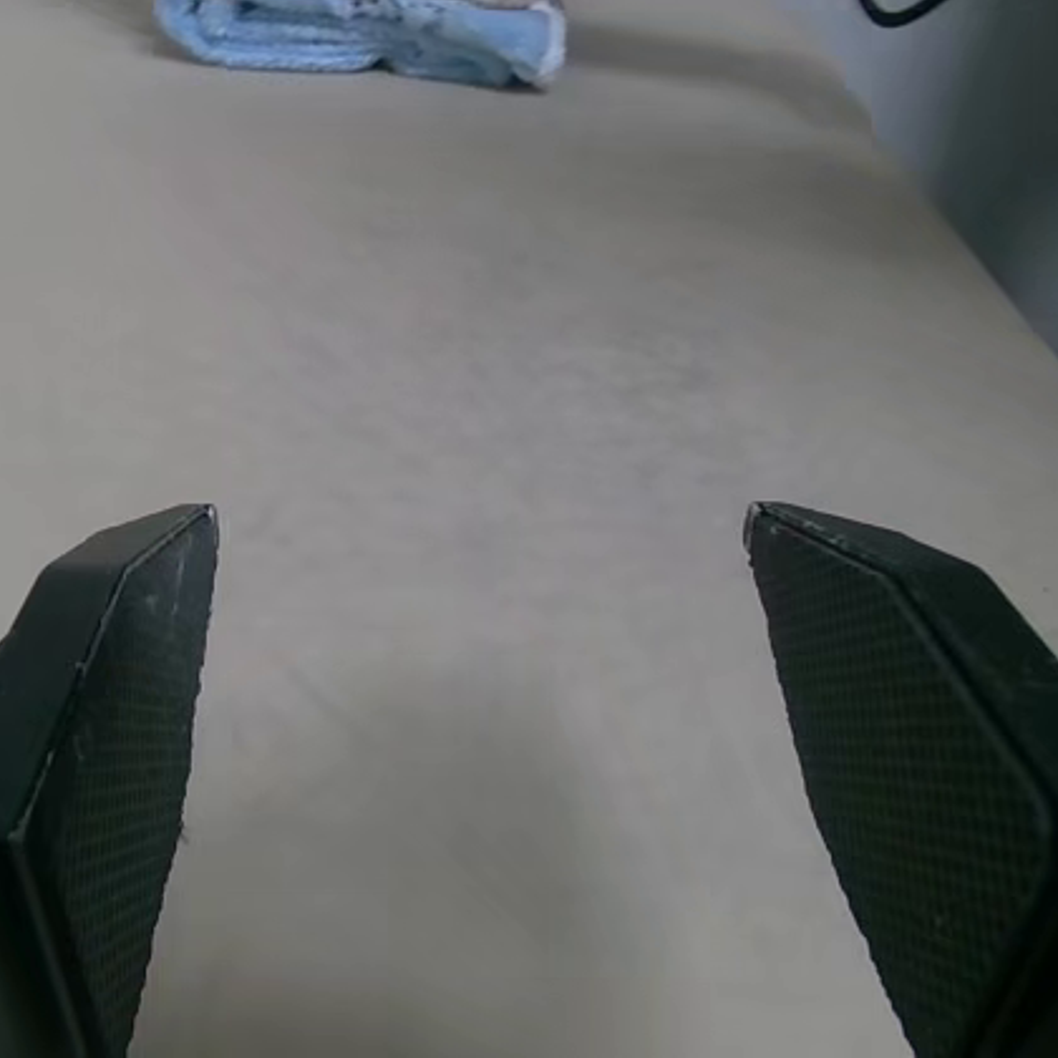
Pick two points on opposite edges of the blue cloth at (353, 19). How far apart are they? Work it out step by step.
True size ≈ 16.2 cm
Opposite edges: (154, 5), (563, 34)
Size in the image = √((563 - 154)² + (34 - 5)²) = 410 px
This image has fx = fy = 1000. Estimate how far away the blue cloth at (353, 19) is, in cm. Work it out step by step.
Distance = focal length · true size / size in the image = 1000 · 16.2 / 410 = 39.5 cm
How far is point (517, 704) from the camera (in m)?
0.154
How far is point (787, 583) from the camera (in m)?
0.093
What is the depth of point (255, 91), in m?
0.381
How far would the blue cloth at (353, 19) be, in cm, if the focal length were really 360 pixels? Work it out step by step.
Distance = focal length · true size / size in the image = 360 · 16.2 / 410 = 14.2 cm
